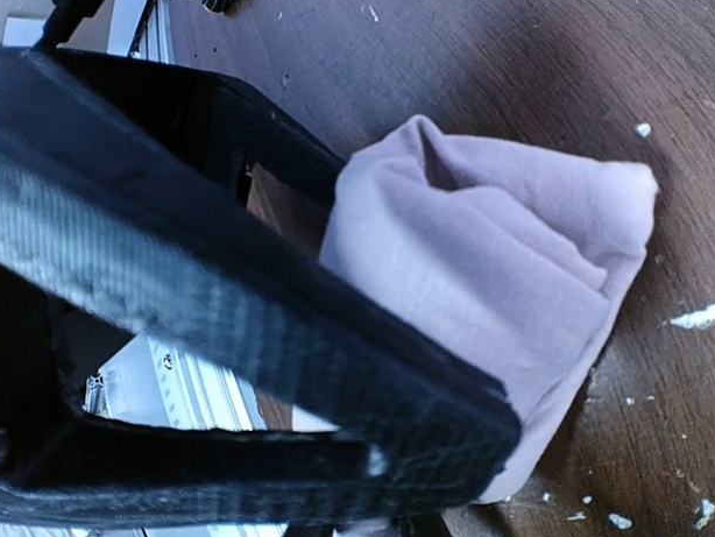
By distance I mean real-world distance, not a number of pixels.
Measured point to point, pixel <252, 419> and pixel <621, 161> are 17 centimeters apart.
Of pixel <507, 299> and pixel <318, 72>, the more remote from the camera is pixel <318, 72>.
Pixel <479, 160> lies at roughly 7 centimeters from the camera.
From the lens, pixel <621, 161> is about 6 centimeters away.
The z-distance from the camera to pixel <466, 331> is 6 centimeters.
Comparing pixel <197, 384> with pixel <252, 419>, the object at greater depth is pixel <197, 384>.
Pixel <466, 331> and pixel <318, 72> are 10 centimeters apart.
